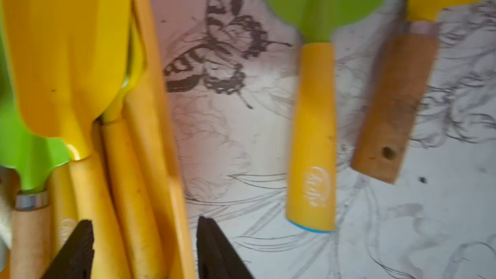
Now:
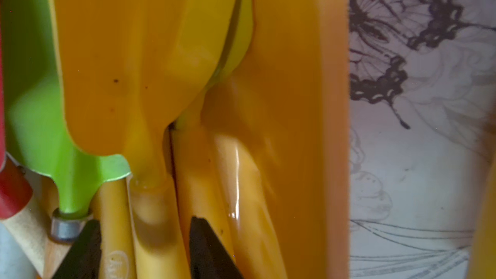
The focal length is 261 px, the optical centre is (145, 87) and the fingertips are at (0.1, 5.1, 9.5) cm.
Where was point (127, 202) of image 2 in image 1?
[70, 179]
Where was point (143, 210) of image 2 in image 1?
[78, 174]
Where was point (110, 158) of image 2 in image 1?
[56, 146]
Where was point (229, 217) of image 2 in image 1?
[145, 182]
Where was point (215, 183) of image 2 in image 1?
[133, 158]
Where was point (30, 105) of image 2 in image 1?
out of view
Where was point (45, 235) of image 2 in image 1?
[11, 211]
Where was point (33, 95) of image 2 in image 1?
out of view
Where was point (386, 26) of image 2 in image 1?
[229, 45]
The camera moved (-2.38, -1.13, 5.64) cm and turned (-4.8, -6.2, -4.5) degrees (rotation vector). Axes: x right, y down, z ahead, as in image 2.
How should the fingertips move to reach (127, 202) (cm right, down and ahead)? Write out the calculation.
In image 1: (70, 179)
Lens distortion: small
Without the rotation = (70, 179) rotated by (4.8, 6.2, 4.5) degrees = (95, 148)
Parallax in y = 148 - 202 = -54 px
Pixels from centre = 148 - 87 = 61 px
Depth = (focal length * move down - pixels from centre * move ahead) / parallax = (261 * (-1.13) - 61 * 5.64) / (-54) = (-294.93 - 344.04) / (-54) = -638.97 / (-54) = 11.8 cm
Right of the camera: about -0.8 cm
Down from the camera: about 4.9 cm
Offset = (right, down, depth) - fingertips = (-0.8, 4.9, 11.8) - (0.1, 5.1, 9.5) = (-0.9, -0.2, 2.3) cm
Between the fingers? no
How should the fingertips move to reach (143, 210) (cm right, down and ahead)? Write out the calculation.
In image 1: (78, 174)
Lens distortion: small
Without the rotation = (78, 174) rotated by (4.8, 6.2, 4.5) degrees = (103, 145)
Parallax in y = 145 - 210 = -65 px
Pixels from centre = 145 - 87 = 58 px
Depth = (focal length * move down - pixels from centre * move ahead) / parallax = (261 * (-1.13) - 58 * 5.64) / (-65) = (-294.93 - 327.12) / (-65) = -622.05 / (-65) = 9.6 cm
Right of the camera: about -0.1 cm
Down from the camera: about 4.2 cm
Offset = (right, down, depth) - fingertips = (-0.1, 4.2, 9.6) - (0.1, 5.1, 9.5) = (-0.2, -0.9, 0.1) cm
Between the fingers? yes
